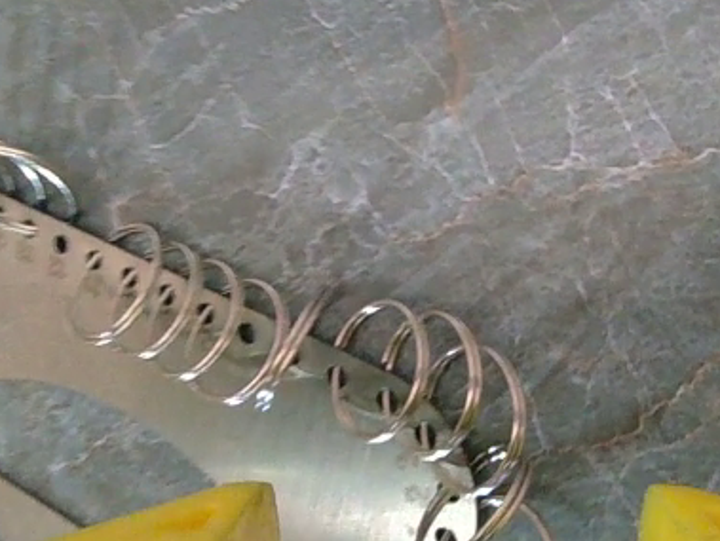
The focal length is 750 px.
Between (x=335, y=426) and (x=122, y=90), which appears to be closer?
(x=335, y=426)

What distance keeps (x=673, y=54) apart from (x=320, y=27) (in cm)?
5.9

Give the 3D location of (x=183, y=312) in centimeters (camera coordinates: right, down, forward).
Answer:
(-3.3, 0.8, 14.5)

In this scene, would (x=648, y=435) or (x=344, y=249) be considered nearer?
(x=648, y=435)

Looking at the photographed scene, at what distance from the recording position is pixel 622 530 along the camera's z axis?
0.108 metres

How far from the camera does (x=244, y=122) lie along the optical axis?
13.7 centimetres

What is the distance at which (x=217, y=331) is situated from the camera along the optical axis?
0.143 meters

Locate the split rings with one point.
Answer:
[415,359]

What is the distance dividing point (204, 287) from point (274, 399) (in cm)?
2.5

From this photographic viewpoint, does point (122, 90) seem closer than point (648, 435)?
No

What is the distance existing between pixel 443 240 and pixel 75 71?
3.51 inches

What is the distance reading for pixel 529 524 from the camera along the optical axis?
0.381ft

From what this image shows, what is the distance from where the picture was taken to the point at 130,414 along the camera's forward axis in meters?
0.159

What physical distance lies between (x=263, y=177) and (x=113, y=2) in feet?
0.164

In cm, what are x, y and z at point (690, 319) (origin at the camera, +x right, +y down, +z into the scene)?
(4.6, 0.7, 10.0)

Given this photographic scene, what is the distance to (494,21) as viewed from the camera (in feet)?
0.360

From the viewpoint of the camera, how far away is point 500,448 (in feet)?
0.382

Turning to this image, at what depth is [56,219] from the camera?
0.163 meters
